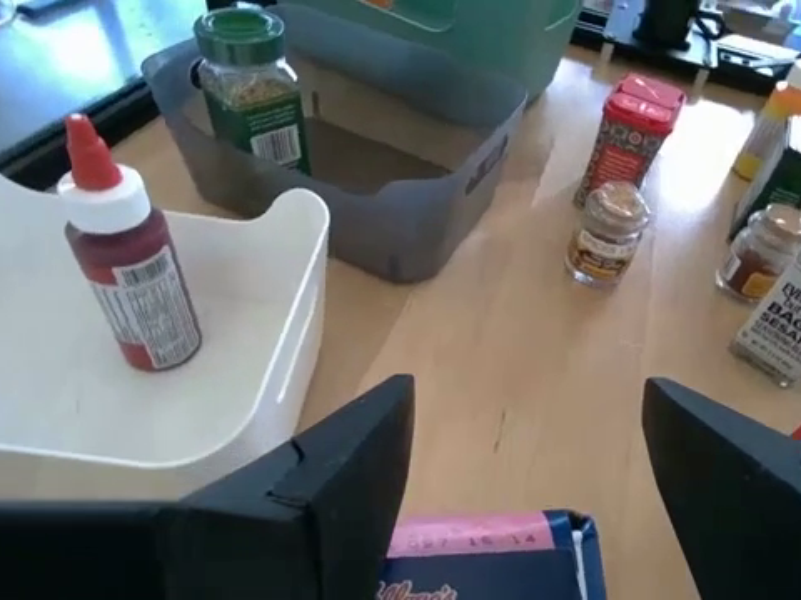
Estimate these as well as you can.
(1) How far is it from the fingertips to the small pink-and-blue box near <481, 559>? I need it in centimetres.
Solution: 3.2 cm
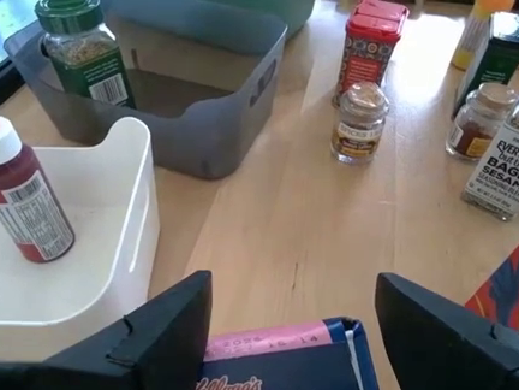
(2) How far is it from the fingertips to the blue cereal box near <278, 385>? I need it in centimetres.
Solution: 2.6 cm
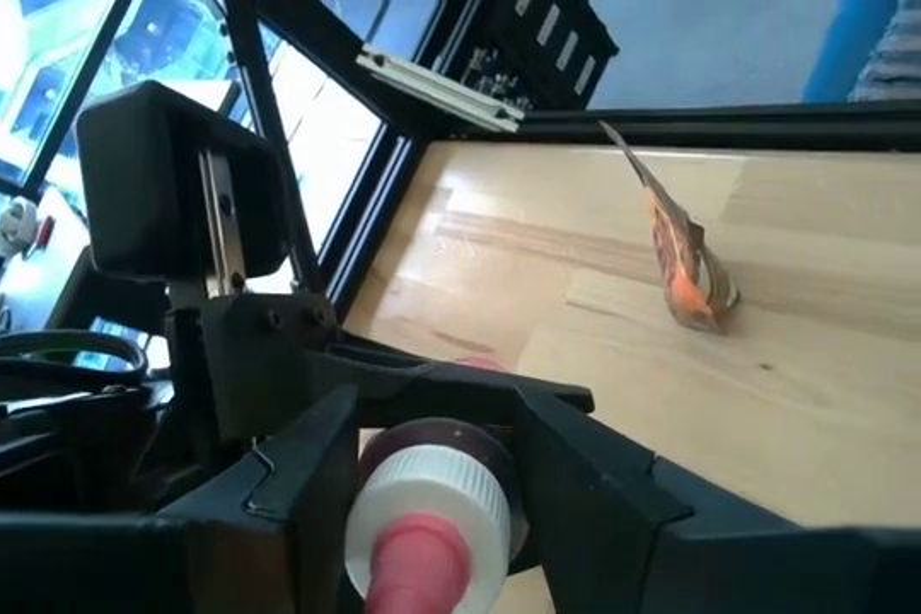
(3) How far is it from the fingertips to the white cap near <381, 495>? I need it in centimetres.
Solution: 2.8 cm
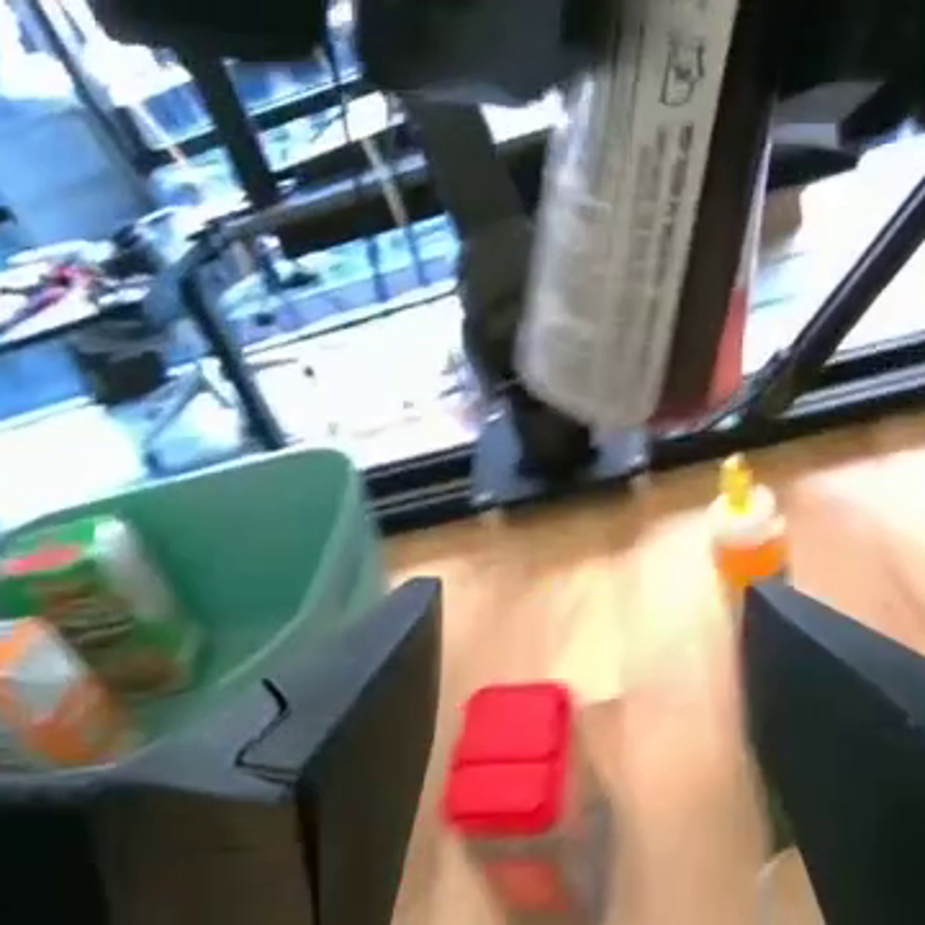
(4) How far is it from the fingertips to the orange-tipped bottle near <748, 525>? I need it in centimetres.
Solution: 28.1 cm
